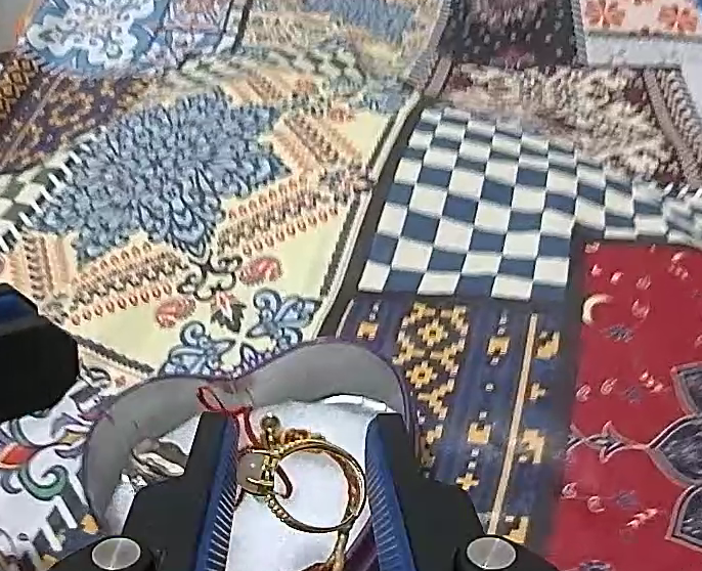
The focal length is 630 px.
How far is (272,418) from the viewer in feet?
0.627

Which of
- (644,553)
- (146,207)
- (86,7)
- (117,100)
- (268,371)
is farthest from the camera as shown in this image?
(86,7)

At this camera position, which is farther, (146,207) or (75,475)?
(146,207)

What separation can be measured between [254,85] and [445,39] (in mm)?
295

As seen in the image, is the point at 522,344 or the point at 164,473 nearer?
the point at 164,473

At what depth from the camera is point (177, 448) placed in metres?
0.185

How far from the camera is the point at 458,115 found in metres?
0.336

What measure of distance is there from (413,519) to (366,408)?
92 mm

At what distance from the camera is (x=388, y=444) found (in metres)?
0.111

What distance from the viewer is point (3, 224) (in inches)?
11.53

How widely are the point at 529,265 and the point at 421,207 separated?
55 mm

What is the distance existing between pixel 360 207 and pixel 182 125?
12.2 centimetres

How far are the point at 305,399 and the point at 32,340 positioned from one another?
102mm

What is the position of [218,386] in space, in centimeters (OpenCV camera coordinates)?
(-4.1, 3.2, 19.4)

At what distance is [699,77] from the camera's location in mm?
464

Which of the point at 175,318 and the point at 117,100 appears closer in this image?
the point at 175,318

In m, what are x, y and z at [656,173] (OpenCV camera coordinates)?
(0.187, -0.067, 0.350)

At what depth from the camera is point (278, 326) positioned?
0.813 feet

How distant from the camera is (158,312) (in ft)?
0.828

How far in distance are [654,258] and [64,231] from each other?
27.2cm

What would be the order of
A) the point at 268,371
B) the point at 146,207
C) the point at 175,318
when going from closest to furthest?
the point at 268,371, the point at 175,318, the point at 146,207

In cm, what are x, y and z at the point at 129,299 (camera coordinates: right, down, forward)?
(-9.2, 0.6, 25.3)

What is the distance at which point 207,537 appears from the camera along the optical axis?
0.084 m
